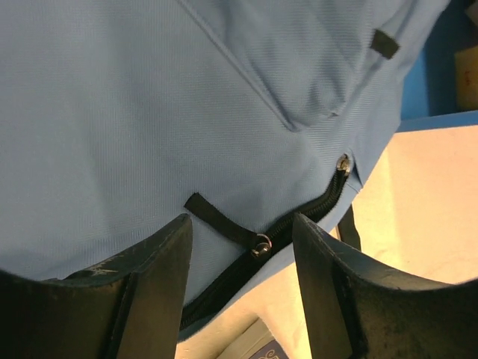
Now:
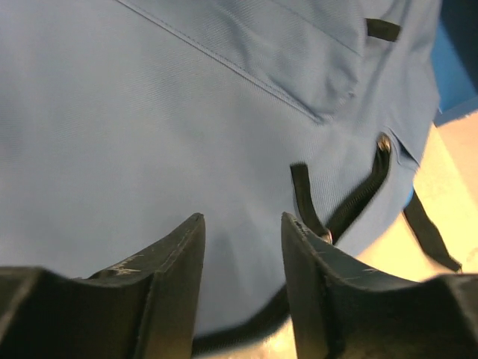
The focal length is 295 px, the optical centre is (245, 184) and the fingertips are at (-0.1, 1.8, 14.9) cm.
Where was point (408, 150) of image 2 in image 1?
[358, 172]
